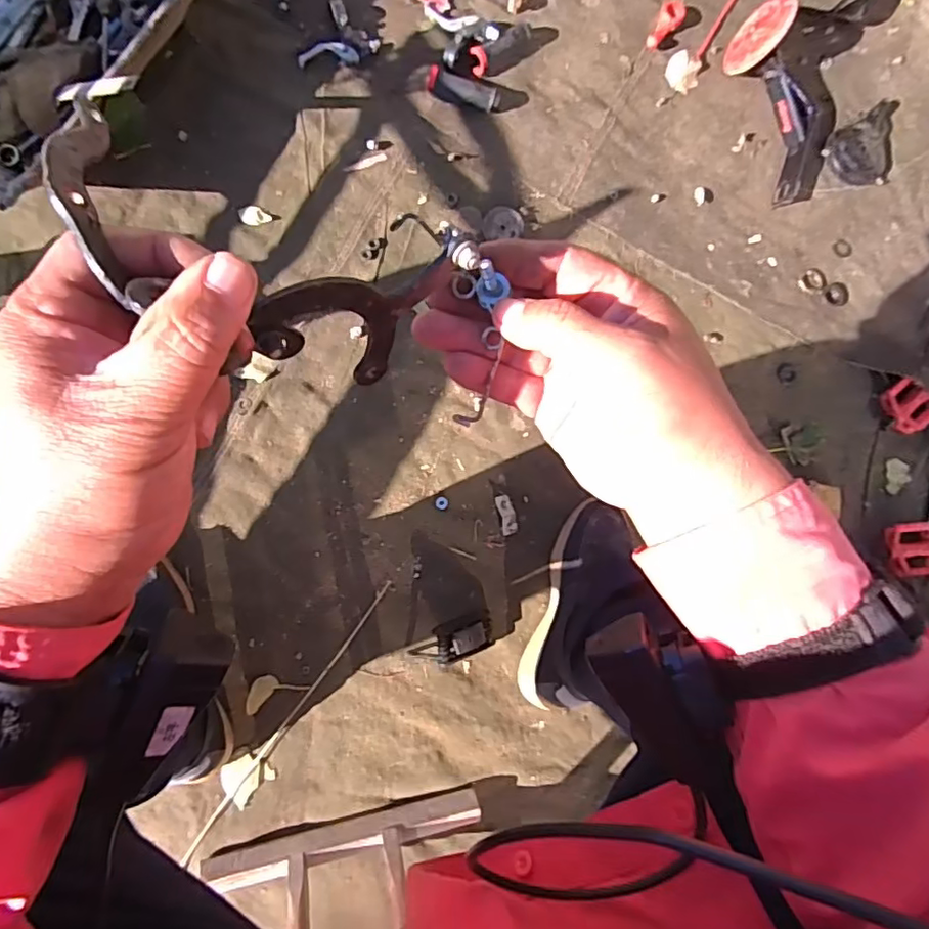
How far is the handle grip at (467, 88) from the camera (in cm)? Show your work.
Edge pixels: (426, 76), (499, 104)
Actual size ~ 11.0 cm
Size in the image = sqrt((499 - 426)**2 + (104 - 76)**2) = 78 px
Focal length ~ 590 px
Distance from the camera = focal length * actual size / size in the image = 590 * 11.0 / 78 = 83.2 cm
